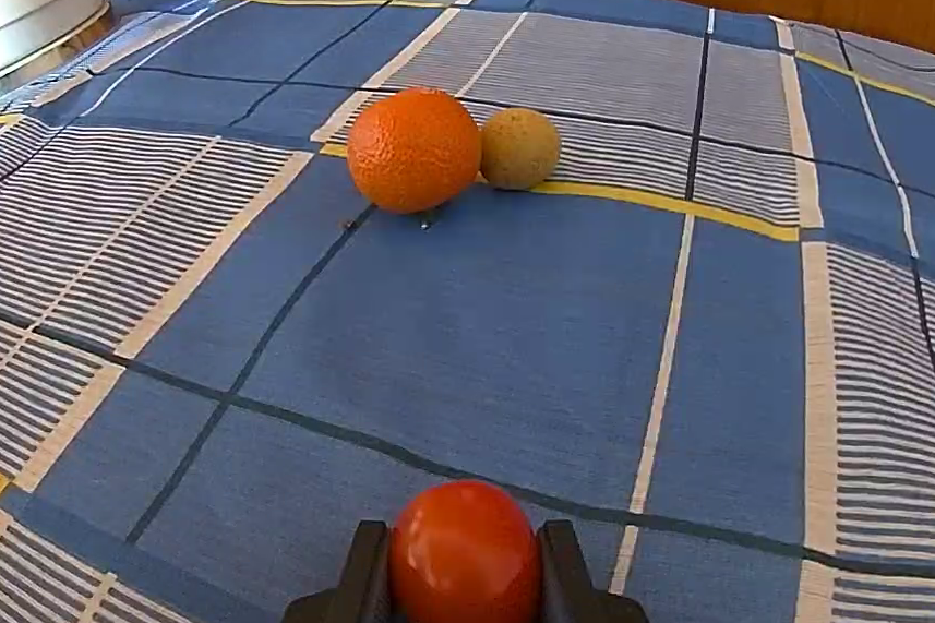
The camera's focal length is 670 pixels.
In terms of distance to the camera, which is greater: the red tomato located at (467, 574) or the fruit located at (412, 151)?

The fruit

How far is the fruit located at (412, 151) away from the red tomato located at (467, 574)?

119 mm

How far should the jaws open to grab the fruit located at (412, 151)?

39 mm

